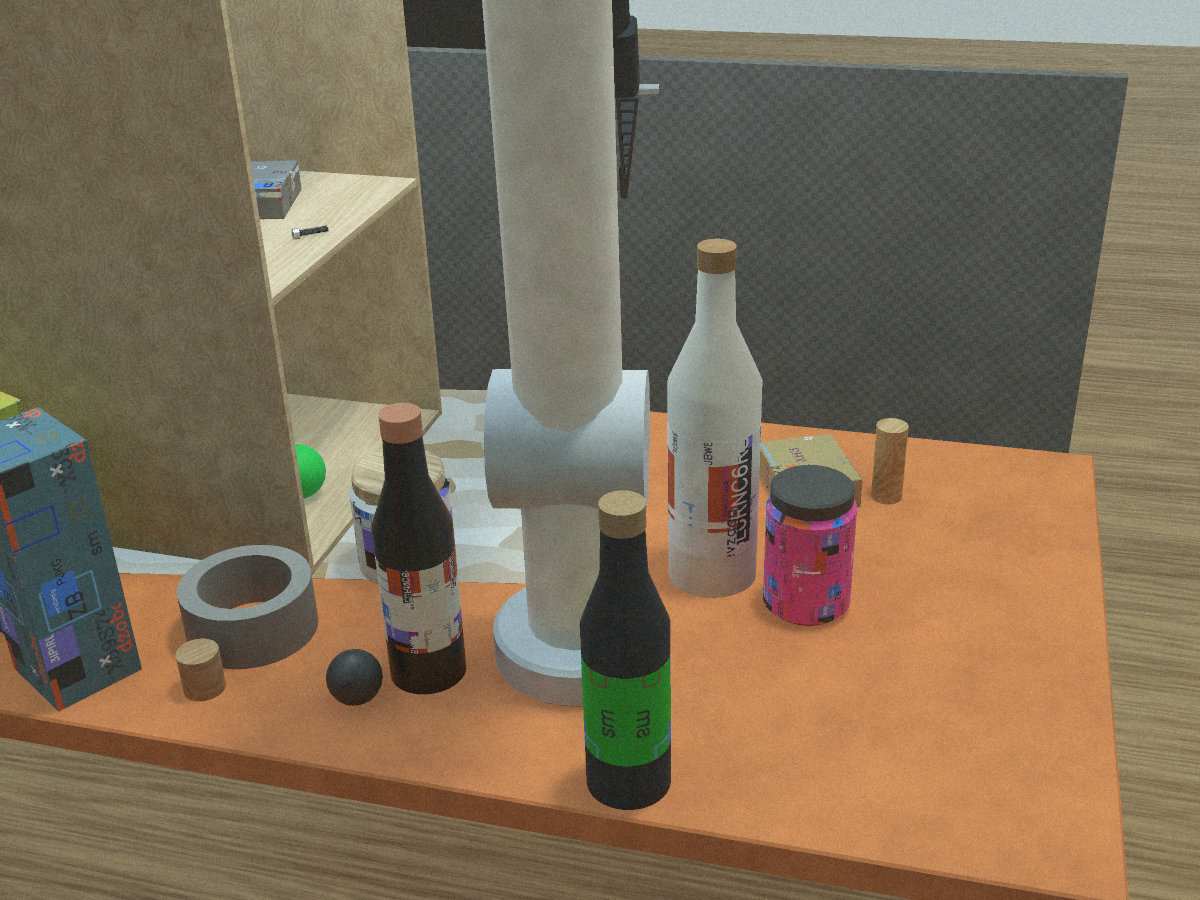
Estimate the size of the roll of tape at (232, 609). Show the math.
True size: about 10.3 cm
Edges: (182, 620), (314, 593)
Apparent size = sqrt((314 - 182)^2 + (620 - 593)^2) = 135 px
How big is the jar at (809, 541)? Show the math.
True size: about 13.0 cm
Edges: (806, 625), (813, 465)
Apparent size = sqrt((813 - 806)^2 + (625 - 465)^2) = 160 px
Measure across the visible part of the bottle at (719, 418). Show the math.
True size: about 7.3 cm
Edges: (668, 418), (760, 418)
Apparent size = 760 - 668 = 92 px
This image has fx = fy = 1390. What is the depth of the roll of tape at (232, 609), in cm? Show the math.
Depth = focal length * true size / apparent size = 1390 * 10.3 / 135 = 106.1 cm
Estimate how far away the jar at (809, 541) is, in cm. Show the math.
Depth = focal length * true size / apparent size = 1390 * 13.0 / 160 = 112.9 cm
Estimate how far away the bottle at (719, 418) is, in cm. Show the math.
Depth = focal length * true size / apparent size = 1390 * 7.3 / 92 = 110.3 cm
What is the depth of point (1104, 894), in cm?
88.2
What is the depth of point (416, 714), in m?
1.05
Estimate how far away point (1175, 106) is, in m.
4.49
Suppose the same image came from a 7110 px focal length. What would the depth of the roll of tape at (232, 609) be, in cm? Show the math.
Depth = focal length * true size / apparent size = 7110 * 10.3 / 135 = 542.5 cm
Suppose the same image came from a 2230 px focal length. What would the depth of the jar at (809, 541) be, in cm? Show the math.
Depth = focal length * true size / apparent size = 2230 * 13.0 / 160 = 181.2 cm
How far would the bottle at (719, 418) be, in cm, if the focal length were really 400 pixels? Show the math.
Depth = focal length * true size / apparent size = 400 * 7.3 / 92 = 31.7 cm
